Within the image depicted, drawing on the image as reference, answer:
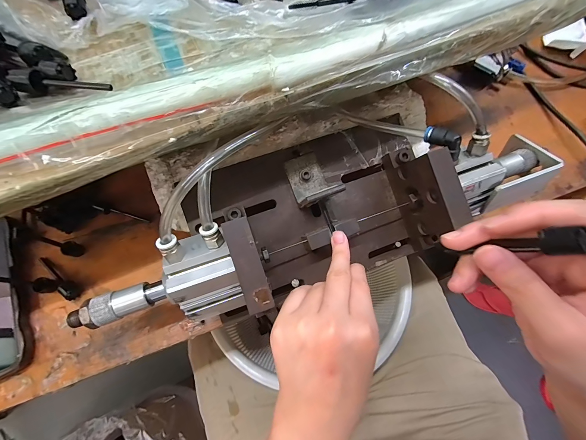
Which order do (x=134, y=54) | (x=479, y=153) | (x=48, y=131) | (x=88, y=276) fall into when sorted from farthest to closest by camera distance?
(x=88, y=276)
(x=479, y=153)
(x=134, y=54)
(x=48, y=131)

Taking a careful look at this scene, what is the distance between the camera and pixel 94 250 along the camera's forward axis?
296mm

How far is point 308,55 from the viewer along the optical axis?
188 mm

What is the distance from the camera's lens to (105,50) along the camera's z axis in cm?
20.8

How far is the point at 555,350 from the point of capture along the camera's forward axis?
0.486 ft

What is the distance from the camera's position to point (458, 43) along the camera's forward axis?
0.725 ft

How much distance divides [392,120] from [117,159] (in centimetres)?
26.1

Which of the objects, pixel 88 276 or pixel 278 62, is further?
pixel 88 276

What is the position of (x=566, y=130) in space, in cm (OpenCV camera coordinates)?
(36.6, -12.0, 36.7)

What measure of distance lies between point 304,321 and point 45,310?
0.279 m

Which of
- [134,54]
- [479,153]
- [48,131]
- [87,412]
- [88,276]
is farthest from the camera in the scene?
[87,412]

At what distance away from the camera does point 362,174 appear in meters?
0.288

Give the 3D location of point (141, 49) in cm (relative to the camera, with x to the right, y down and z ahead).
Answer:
(-11.6, -13.1, 20.9)

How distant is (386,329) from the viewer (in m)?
0.457

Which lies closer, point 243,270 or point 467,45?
point 243,270

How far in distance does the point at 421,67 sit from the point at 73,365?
41.4 cm

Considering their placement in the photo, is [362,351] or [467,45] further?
[467,45]

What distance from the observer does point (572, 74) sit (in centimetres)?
40.4

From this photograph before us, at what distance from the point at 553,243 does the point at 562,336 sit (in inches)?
2.14

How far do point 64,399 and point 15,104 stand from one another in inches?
43.91

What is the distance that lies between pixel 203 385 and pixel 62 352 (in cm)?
23.6

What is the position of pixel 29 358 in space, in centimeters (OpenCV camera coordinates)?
(-25.0, 13.1, 25.4)

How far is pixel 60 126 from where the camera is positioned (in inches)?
6.46
